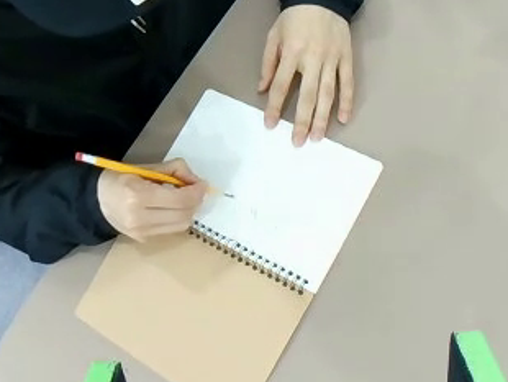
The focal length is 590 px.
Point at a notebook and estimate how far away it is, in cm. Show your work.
Position in the image: (207, 304)
Opposite edges: (156, 371), (291, 138)
Size in pixels = sqrt((291 - 156)**2 + (371 - 138)**2) = 269 px
Actual size ~ 26.5 cm
Depth = focal length * actual size / size in pixels = 590 * 26.5 / 269 = 58.1 cm
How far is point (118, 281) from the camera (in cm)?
59.2
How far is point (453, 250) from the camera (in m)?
0.51
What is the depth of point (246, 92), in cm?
62.3
